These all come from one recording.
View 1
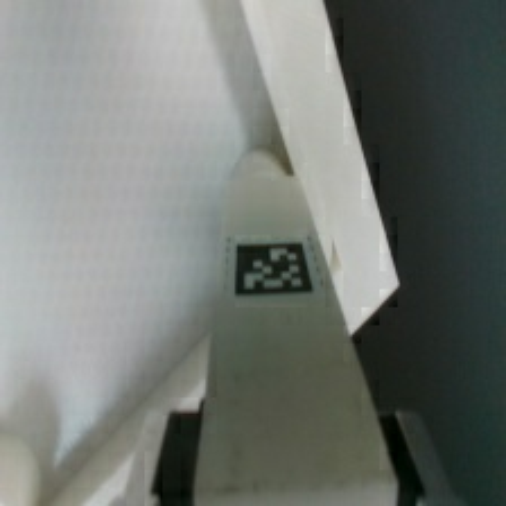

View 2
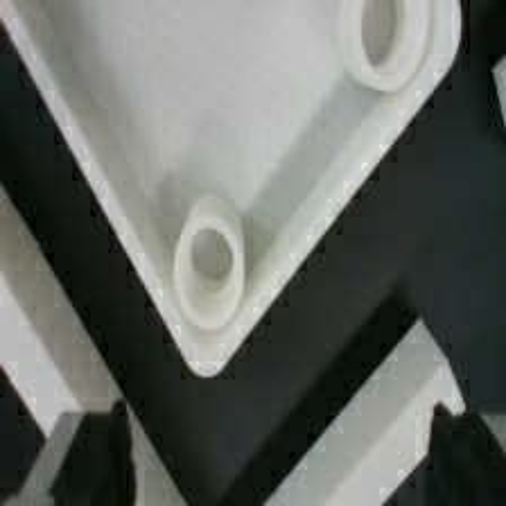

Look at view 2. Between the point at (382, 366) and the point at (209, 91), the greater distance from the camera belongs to the point at (382, 366).
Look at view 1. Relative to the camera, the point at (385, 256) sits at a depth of 16.1 cm.
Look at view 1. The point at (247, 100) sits 17.1 cm from the camera.
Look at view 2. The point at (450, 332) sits 20.9 cm from the camera.
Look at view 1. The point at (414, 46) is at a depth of 17.3 cm.
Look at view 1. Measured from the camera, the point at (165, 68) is 16.6 cm away.
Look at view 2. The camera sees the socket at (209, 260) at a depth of 19.2 cm.
